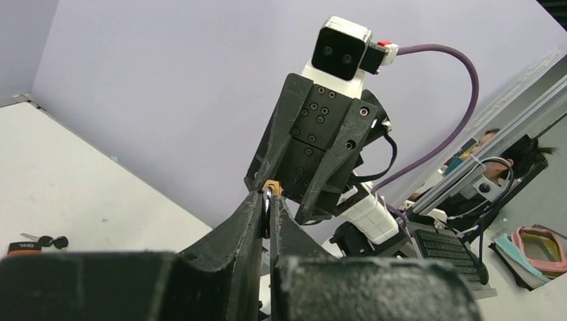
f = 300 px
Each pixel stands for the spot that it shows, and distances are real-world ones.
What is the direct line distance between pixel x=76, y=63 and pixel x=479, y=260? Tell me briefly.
As the crow flies, pixel x=76, y=63 to pixel x=479, y=260 is 1263 millimetres.
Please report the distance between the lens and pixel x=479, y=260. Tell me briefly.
Pixel x=479, y=260 sits 896 millimetres from the camera.
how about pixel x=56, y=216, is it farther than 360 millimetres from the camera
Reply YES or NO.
YES
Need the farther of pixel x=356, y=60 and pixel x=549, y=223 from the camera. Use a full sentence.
Between pixel x=549, y=223 and pixel x=356, y=60, the one that lies farther from the camera is pixel x=549, y=223.
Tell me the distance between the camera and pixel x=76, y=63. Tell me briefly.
The distance from the camera to pixel x=76, y=63 is 794 millimetres.
